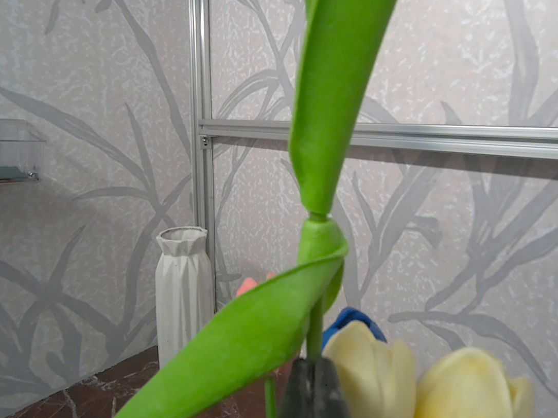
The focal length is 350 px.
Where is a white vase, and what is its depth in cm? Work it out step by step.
Pixel: (185, 277)
Endpoints: (156, 297), (213, 296)
Size in the image = √((213 - 156)² + (297 - 296)²) = 57 px
Physical size ≈ 7.9 cm
Depth = focal length · physical size / size in the image = 350 · 7.9 / 57 = 48.5 cm
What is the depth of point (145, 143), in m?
0.69
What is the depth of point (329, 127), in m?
0.08
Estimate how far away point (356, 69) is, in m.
0.08
